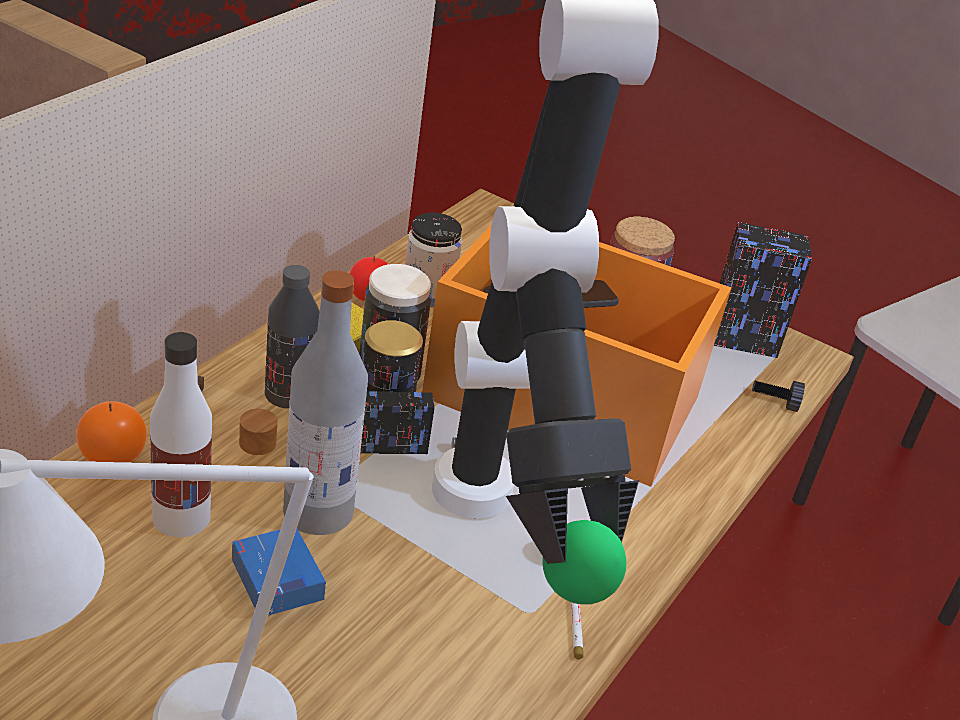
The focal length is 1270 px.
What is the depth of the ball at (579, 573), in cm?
101.0
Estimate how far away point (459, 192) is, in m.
3.535
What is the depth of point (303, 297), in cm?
142.6
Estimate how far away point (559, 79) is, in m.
0.976
